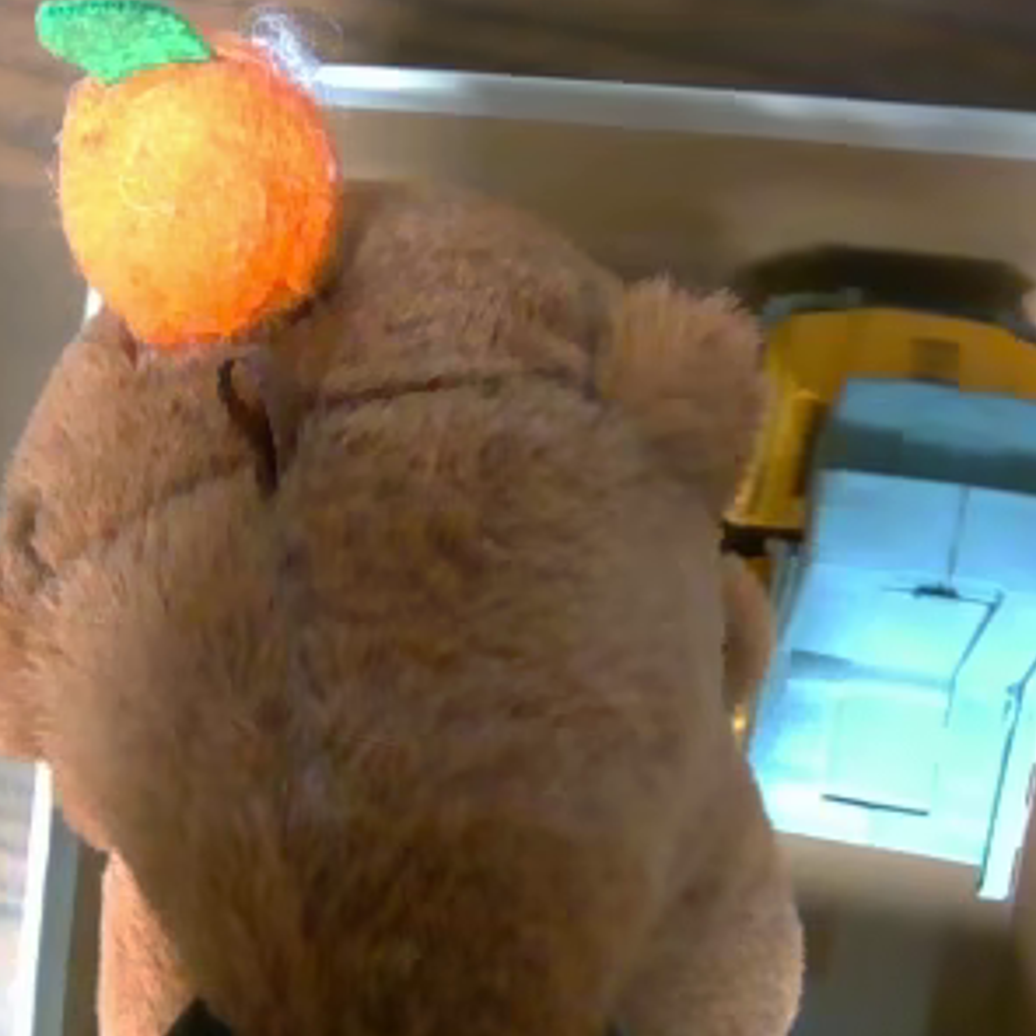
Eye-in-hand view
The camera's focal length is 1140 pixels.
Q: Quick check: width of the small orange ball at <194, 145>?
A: 0.020 m
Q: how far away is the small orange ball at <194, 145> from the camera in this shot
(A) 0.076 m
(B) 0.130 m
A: A
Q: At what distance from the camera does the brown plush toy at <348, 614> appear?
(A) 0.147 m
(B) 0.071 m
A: B
